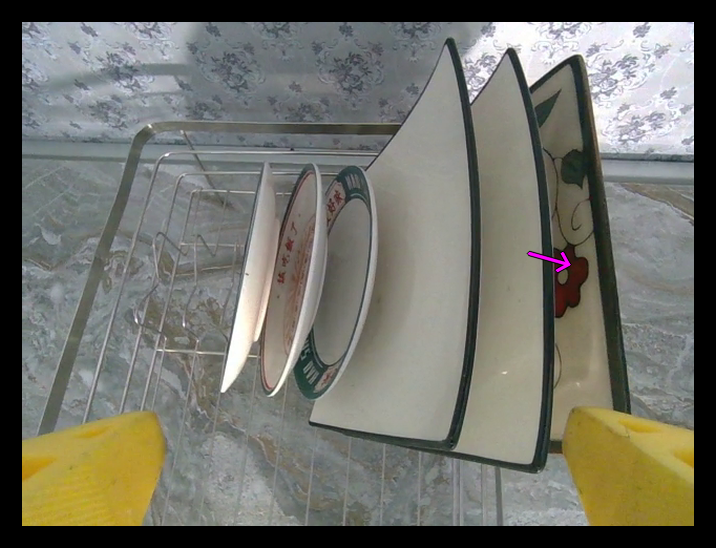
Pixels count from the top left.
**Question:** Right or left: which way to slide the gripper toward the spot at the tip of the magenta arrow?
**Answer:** right

